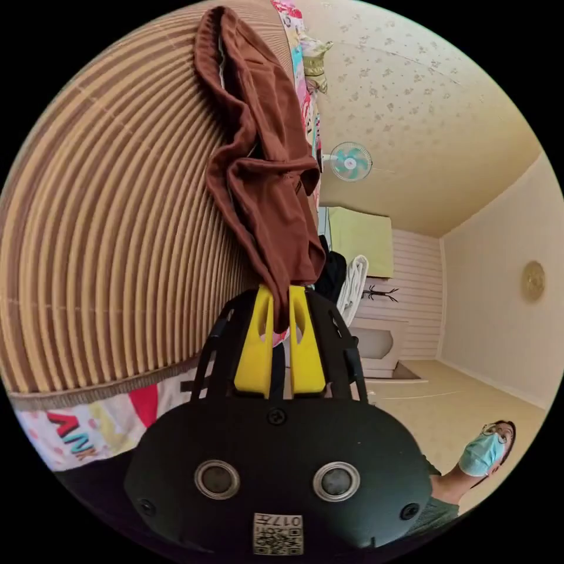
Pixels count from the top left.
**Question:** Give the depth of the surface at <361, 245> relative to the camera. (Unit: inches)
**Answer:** about 97.0 inches

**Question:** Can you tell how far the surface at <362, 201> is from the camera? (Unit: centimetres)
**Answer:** about 223.1 centimetres

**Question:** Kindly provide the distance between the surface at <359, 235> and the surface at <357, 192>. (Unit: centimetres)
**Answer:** about 69.2 centimetres

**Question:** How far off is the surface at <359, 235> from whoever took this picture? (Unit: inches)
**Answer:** about 96.7 inches

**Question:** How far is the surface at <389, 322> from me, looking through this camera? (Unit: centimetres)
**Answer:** about 262.4 centimetres

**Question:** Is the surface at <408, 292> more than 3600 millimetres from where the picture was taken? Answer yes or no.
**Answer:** no

